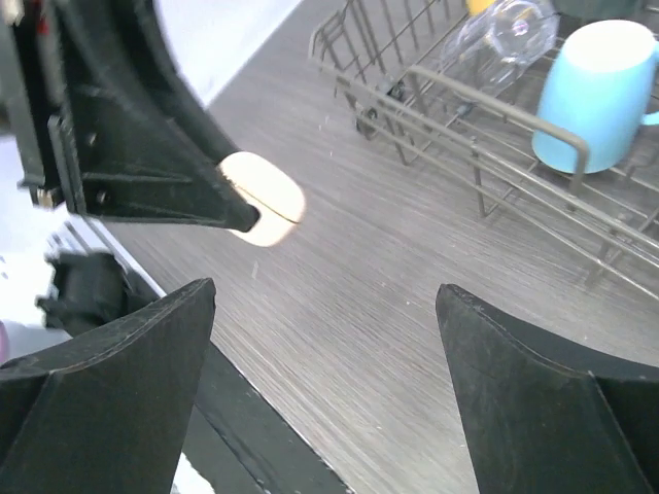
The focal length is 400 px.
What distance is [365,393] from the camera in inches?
15.46

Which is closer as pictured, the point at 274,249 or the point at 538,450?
the point at 538,450

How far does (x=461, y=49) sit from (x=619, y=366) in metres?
0.402

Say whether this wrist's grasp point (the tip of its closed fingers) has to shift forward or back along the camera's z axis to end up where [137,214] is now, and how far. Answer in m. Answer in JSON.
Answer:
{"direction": "forward", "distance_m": 0.056}

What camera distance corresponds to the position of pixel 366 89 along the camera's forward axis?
35.5 centimetres

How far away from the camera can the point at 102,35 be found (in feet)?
0.535

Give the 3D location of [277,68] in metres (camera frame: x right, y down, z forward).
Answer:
(-0.090, -0.300, 0.675)

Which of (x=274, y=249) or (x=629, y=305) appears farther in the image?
(x=274, y=249)

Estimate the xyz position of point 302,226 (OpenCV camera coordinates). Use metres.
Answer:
(-0.037, -0.025, 0.510)

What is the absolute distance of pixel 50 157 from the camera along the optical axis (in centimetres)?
18.3

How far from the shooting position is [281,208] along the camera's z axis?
21.4 centimetres

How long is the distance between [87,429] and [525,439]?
0.087 m

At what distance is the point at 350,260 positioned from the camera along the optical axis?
463 millimetres

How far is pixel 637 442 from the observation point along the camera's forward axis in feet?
0.187

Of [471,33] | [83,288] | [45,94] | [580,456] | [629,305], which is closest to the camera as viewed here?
[580,456]

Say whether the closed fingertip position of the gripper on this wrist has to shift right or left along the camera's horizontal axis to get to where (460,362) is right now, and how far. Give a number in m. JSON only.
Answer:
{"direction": "right", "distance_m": 0.043}

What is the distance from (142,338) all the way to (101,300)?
1.239ft

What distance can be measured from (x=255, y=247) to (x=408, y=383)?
0.841ft

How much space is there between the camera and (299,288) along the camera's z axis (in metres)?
0.472

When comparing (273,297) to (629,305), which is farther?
(273,297)

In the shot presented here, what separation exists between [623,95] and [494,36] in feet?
0.384

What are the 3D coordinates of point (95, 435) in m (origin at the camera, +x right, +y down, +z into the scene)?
(-0.045, 0.036, 0.077)

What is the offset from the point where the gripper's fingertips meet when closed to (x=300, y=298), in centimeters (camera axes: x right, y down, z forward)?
(-3.3, 4.2, 31.6)

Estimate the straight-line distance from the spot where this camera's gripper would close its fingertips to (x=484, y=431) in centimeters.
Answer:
6.9

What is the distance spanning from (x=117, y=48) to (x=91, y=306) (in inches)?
12.65

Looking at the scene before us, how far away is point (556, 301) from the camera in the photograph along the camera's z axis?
1.201 feet

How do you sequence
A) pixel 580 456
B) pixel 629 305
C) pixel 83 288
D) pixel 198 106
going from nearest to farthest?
pixel 580 456 → pixel 198 106 → pixel 629 305 → pixel 83 288
